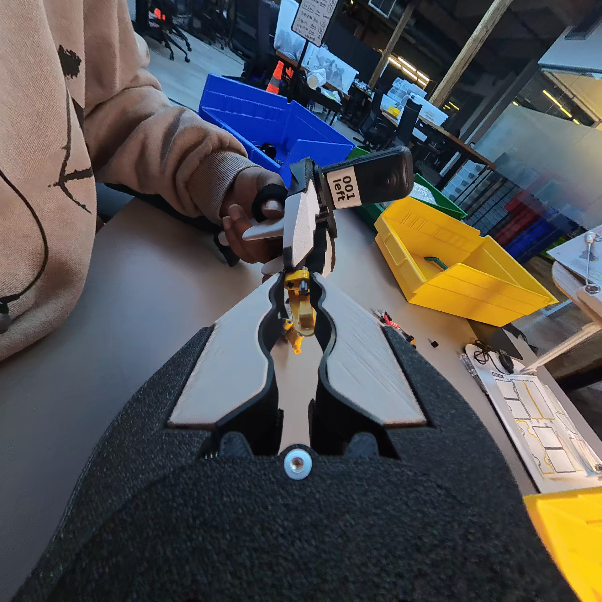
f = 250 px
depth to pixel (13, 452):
13 cm
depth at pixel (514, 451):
31 cm
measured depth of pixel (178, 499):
5 cm
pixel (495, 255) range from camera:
57 cm
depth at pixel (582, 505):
19 cm
